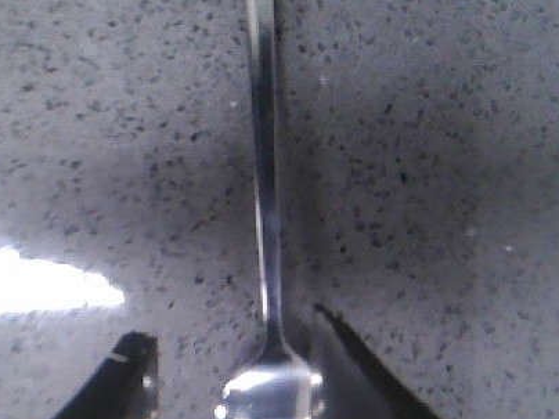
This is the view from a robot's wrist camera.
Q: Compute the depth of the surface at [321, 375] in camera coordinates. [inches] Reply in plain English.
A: From the viewpoint of this photo, the surface at [321, 375] is 4.2 inches away.
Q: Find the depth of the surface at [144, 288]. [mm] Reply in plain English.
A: Along the camera's viewing axis, the surface at [144, 288] is 196 millimeters out.
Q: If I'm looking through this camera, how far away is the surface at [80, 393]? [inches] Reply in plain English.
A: The surface at [80, 393] is at a depth of 3.5 inches.
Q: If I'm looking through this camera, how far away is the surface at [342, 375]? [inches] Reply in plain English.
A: From the viewpoint of this photo, the surface at [342, 375] is 3.8 inches away.
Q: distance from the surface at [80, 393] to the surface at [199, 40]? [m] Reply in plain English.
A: A straight line from the surface at [80, 393] to the surface at [199, 40] would be 0.122 meters long.
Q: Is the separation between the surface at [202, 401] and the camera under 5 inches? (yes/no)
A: No
